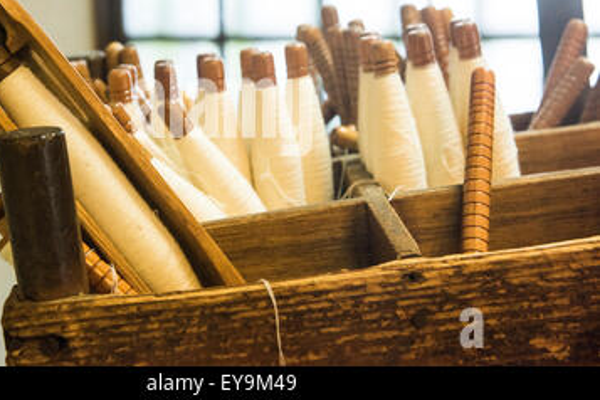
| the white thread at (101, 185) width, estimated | 2.5 centimetres |
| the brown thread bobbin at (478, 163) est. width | 1.4 centimetres |
